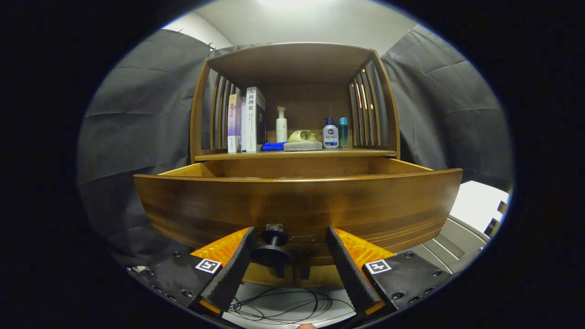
i need the depth for the white pump bottle at (282, 124)
A: 22 inches
B: 14 inches

A

From this vantage point, how far off is the blue cloth at (273, 145)?
A: 46 inches
B: 20 inches
C: 71 inches
D: 30 inches

B

Between the slim blue bottle at (343, 133) and point (380, 230), how far is it?
A: 20 inches
B: 34 inches

A

Report the depth difference of point (284, 100) with respect to point (351, 71).
A: 15 inches
B: 23 inches
C: 7 inches
D: 11 inches

C

Point (284, 100) from the countertop at (297, 154), distance?
A: 18 inches
B: 39 inches
C: 83 inches

A

